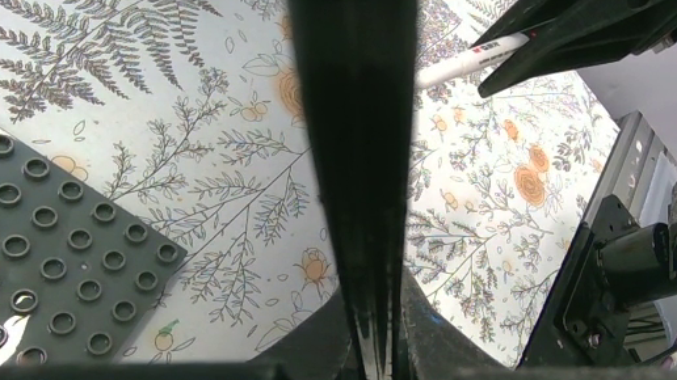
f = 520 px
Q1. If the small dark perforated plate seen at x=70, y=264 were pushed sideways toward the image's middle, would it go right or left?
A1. right

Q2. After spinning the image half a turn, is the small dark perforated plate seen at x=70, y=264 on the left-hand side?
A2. no

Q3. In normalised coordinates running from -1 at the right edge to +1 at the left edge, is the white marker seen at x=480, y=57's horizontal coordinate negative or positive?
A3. negative

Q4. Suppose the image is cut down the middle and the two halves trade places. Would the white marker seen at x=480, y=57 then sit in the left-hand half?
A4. yes

